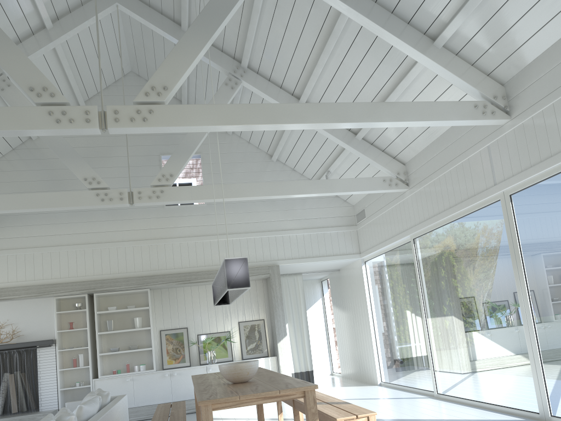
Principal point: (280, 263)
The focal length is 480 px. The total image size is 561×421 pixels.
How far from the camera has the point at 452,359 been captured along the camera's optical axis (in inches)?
256

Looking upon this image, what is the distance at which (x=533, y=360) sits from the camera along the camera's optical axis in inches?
196

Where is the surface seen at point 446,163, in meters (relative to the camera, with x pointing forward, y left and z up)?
(6.21, -2.13, 1.28)

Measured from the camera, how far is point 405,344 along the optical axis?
26.1ft

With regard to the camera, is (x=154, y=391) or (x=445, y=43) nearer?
(x=445, y=43)

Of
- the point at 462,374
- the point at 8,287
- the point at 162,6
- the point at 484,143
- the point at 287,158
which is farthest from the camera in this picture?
the point at 287,158

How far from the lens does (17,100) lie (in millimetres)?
6316

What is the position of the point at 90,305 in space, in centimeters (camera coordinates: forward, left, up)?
(855, 336, -74)

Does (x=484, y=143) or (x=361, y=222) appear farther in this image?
(x=361, y=222)

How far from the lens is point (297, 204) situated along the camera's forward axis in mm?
9284

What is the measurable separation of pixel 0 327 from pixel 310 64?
6437 mm

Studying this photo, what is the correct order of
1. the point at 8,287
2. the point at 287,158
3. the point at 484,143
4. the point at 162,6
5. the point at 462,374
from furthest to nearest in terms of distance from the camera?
1. the point at 287,158
2. the point at 8,287
3. the point at 162,6
4. the point at 462,374
5. the point at 484,143

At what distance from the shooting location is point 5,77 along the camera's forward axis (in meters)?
6.33

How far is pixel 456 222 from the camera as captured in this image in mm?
6167

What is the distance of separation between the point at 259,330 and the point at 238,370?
4650 millimetres

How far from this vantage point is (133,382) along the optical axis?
27.1 ft

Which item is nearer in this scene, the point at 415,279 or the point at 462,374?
the point at 462,374

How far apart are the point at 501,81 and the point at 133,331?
22.6ft

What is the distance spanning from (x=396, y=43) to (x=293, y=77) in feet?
6.89

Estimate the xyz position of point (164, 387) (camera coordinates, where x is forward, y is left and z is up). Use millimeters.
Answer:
(8343, 2002, -2146)

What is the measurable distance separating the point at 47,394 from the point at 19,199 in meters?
3.53

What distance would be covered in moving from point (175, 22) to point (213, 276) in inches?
161

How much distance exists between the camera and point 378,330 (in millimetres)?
8982
